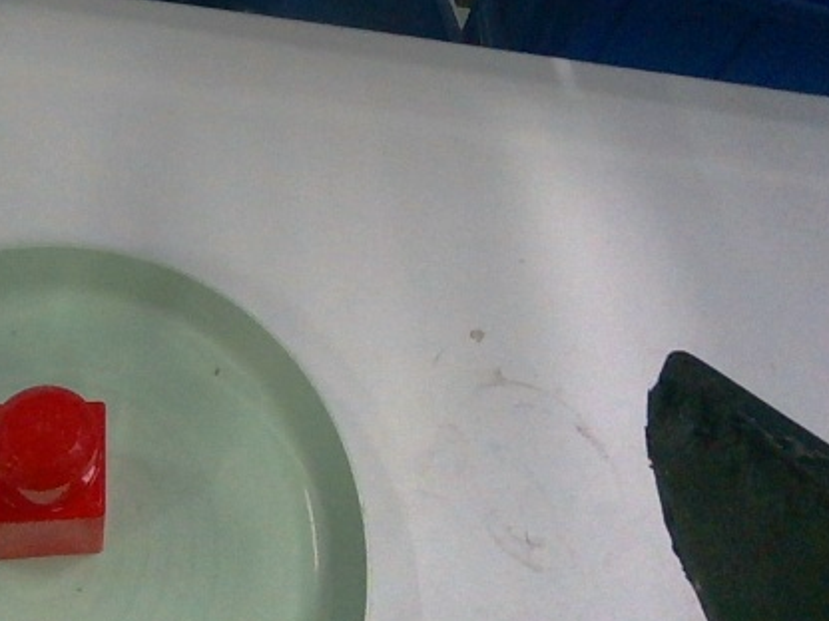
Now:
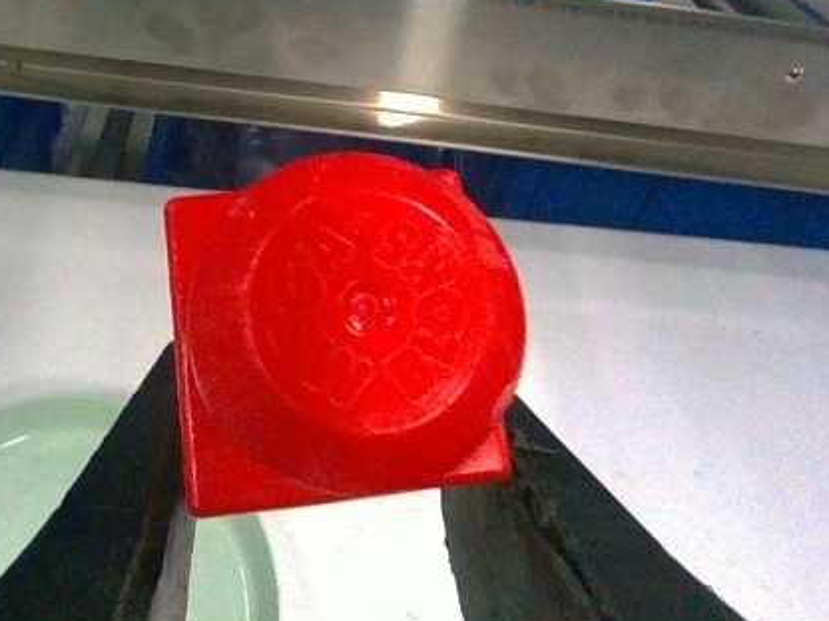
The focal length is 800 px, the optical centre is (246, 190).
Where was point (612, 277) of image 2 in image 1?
[728, 135]
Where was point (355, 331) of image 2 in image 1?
moved
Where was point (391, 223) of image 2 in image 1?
moved
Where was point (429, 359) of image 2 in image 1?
moved
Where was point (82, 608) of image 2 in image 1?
on the gripper
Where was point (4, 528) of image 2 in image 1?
out of view
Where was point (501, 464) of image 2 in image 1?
on the gripper
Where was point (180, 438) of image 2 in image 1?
on the gripper
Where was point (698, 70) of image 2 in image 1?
out of view
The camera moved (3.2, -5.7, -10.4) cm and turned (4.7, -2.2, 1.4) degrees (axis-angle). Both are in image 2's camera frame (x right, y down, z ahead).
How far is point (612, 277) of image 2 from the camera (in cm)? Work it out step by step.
Same point in image 1: (728, 135)
Lens distortion: small
With the camera's turn undone = (728, 135) rotated by (-4.7, 2.2, -1.4) degrees = (769, 188)
Disparity in x = 769 - 612 = 157 px
Pixels from centre = 769 - 246 = 523 px
Depth = (focal length * move right - pixels from centre * move ahead) / disparity = (800 * 3.2 - 523 * (-10.4)) / 157 = (2560 - (-5439.2)) / 157 = 7999.2 / 157 = 51.0 cm
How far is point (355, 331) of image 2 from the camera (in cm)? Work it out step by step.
Same point in image 1: it moved, so can't triangulate
Depth ≈ 6.7 cm
